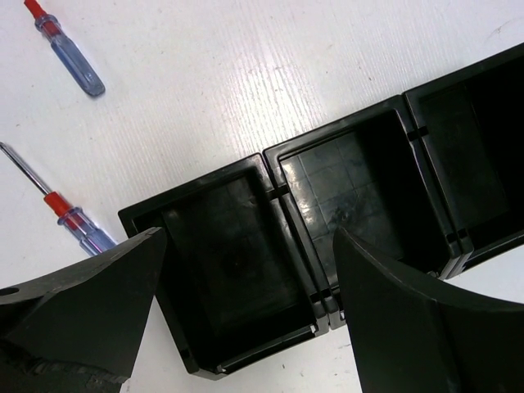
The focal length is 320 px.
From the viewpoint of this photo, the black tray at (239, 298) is 330 mm away.
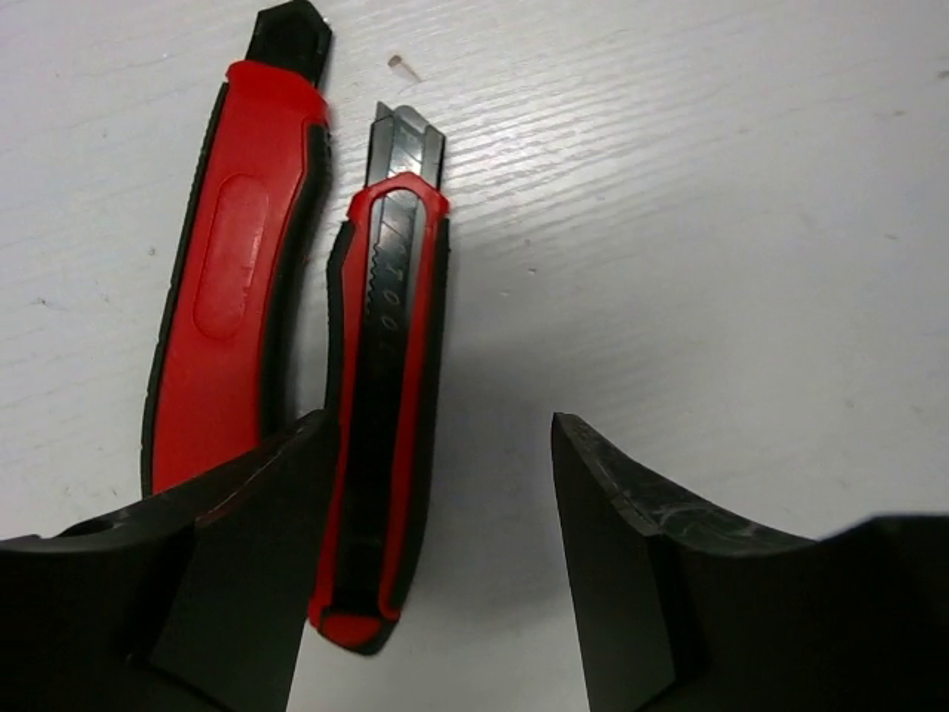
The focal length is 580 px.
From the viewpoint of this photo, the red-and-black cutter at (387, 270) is 154 mm away.
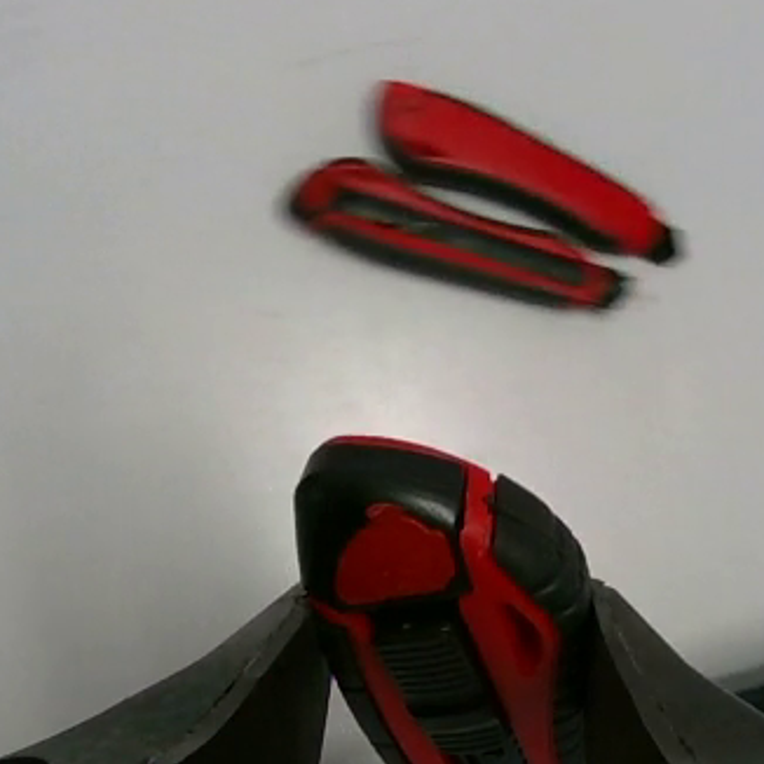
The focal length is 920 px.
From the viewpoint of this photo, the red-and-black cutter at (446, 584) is 124 mm away.
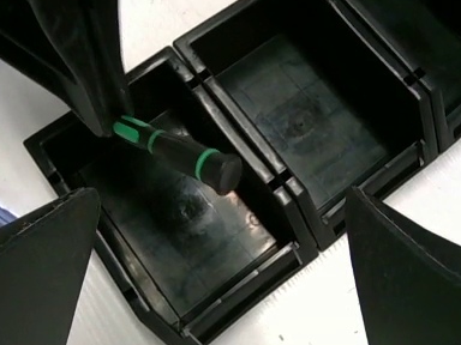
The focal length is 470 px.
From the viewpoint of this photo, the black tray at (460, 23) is 416 mm away.
